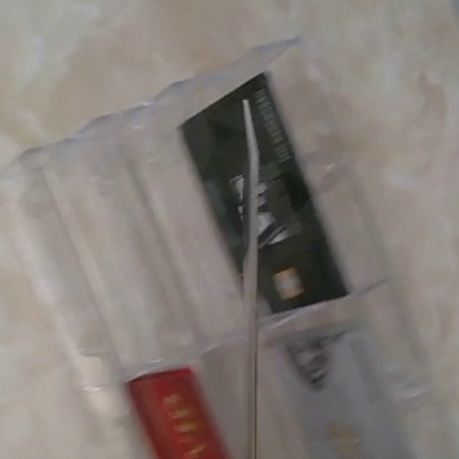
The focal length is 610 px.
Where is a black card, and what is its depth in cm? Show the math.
Position in the image: (298, 266)
Opposite edges: (222, 98), (300, 306)
Size in the image = sqrt((300 - 222)^2 + (306 - 98)^2) = 222 px
True size: about 8.5 cm
Distance from the camera = focal length * true size / size in the image = 610 * 8.5 / 222 = 23.4 cm
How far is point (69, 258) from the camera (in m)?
0.269
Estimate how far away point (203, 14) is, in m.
0.327
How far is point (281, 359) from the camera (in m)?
0.246
